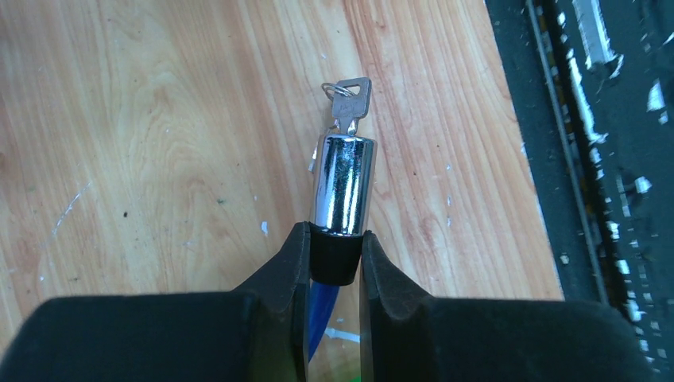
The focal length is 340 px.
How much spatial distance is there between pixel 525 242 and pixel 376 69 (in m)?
0.12

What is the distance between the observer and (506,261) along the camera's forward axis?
0.568 feet

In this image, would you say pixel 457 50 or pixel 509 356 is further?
pixel 457 50

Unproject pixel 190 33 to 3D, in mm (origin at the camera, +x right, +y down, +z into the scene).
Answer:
(-78, -82, 173)

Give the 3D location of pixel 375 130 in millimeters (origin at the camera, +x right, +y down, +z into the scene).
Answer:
(16, -32, 173)

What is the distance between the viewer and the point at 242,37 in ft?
0.57

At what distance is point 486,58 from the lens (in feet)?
0.56

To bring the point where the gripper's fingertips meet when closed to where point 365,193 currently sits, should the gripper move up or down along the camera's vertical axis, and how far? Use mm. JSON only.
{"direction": "up", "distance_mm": 19}

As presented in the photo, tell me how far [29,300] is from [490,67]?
0.27 meters

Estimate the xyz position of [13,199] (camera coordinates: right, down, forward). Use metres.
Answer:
(-0.171, 0.003, 0.176)

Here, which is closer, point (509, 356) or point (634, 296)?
point (509, 356)

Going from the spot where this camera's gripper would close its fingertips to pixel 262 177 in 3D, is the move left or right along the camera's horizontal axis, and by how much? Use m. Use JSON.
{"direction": "left", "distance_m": 0.040}

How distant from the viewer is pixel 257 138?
0.17 m

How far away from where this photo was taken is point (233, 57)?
0.17 metres

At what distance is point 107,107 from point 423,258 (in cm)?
17.9

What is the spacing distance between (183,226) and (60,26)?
0.395 ft

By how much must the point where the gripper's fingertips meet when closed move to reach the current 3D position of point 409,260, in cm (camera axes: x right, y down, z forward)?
(3.4, 1.5, 2.4)

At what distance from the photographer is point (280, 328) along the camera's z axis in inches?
1.79

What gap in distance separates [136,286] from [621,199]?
9.95 inches

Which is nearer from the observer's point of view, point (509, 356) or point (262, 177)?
point (509, 356)

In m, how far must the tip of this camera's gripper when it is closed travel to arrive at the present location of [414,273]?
0.05

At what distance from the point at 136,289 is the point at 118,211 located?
0.04 m

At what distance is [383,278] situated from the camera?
0.301 feet

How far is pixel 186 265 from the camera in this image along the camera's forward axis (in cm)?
17.5

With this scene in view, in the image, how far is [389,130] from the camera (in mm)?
173
